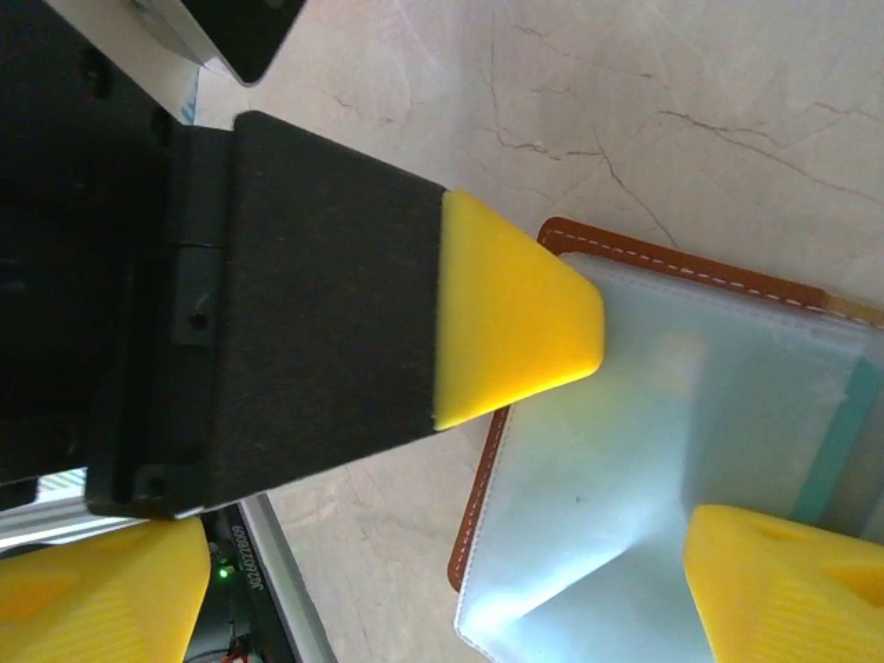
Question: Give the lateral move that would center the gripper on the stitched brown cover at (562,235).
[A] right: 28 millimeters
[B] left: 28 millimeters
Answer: [A]

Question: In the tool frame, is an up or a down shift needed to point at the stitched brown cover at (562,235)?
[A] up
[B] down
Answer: [A]

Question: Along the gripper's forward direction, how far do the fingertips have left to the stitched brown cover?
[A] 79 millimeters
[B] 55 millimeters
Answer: [B]

